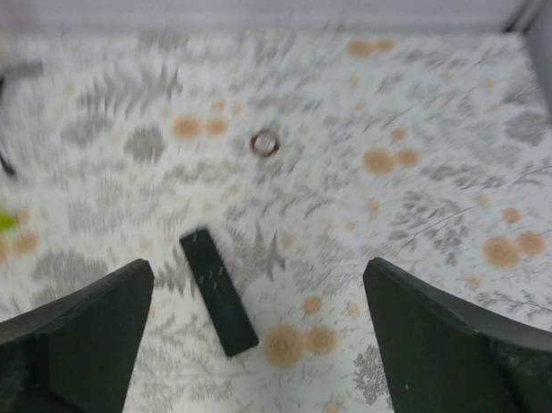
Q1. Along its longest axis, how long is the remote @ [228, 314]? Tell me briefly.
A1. 14.5cm.

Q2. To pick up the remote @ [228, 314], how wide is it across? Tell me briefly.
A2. roughly 3.6cm

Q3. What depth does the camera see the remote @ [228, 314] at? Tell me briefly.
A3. Somewhere near 42.4cm.

